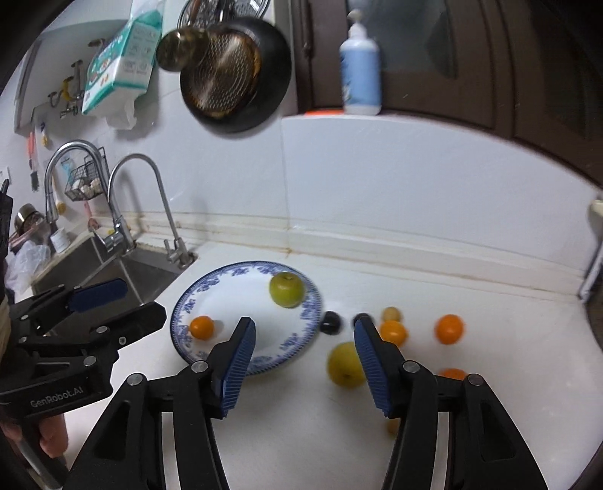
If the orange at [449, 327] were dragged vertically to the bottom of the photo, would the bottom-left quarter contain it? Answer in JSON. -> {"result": "no"}
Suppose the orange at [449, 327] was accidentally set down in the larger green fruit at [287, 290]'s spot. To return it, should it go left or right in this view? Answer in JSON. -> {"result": "right"}
